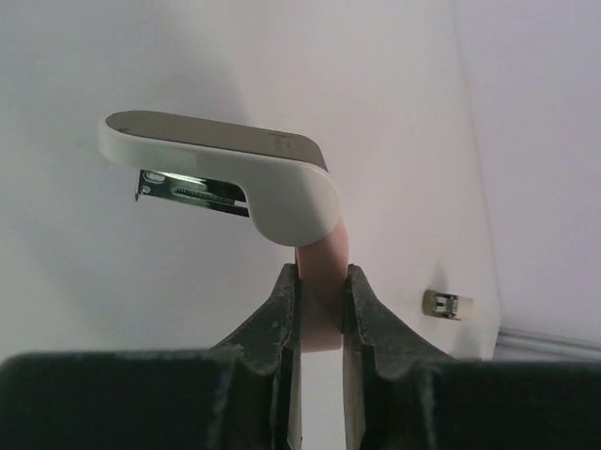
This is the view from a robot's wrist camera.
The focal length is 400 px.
Seen from the camera, the spot at pixel (319, 217) lies at a depth of 4.3 inches.
From where the picture was taken, the spot at pixel (173, 83) is about 7.0 inches away.
The spot at pixel (590, 64) is at a depth of 16.7 inches.
In the real scene, the spot at pixel (256, 92) and the spot at pixel (50, 32) are separated by 3.9 inches, point to point.
The distance from the camera to the spot at pixel (62, 92) is 5.7 inches.
Seen from the camera, the spot at pixel (256, 92) lies at a depth of 8.6 inches.
